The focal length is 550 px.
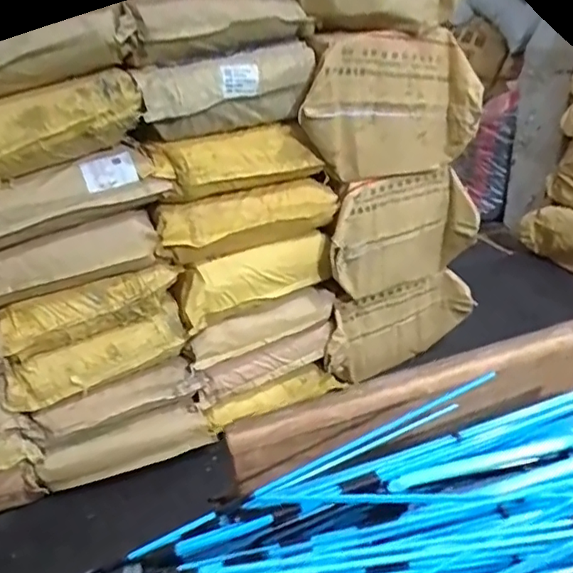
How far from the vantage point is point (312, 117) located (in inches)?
44.42

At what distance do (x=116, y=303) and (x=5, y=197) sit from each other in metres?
0.31

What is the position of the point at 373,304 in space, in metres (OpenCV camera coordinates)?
(0.236, 0.049, 1.499)

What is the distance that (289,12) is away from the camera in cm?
116.5

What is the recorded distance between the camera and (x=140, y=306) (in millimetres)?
1241

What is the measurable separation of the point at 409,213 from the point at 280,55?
1.613 ft

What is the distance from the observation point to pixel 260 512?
26.8cm

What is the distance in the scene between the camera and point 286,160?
1280 millimetres

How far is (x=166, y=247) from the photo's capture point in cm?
122.1

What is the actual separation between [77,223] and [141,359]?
1.145ft

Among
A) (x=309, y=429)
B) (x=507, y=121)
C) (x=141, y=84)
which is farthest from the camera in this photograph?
(x=507, y=121)

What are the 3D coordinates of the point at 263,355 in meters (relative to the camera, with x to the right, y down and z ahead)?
(-0.058, 0.173, 1.392)

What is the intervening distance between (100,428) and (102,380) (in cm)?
12.4

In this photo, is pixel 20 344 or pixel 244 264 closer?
pixel 20 344

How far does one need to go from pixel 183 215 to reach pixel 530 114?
149.0 centimetres

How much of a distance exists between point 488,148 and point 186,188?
1.53m

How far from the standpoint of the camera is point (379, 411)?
323mm

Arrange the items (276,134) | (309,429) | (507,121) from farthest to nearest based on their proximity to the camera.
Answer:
(507,121), (276,134), (309,429)

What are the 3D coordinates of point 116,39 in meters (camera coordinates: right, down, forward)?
(-0.306, -0.446, 0.997)

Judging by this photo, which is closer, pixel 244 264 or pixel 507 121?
pixel 244 264

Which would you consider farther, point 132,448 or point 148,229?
point 132,448

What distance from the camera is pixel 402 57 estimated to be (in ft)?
3.87

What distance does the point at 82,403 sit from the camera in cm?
125.7
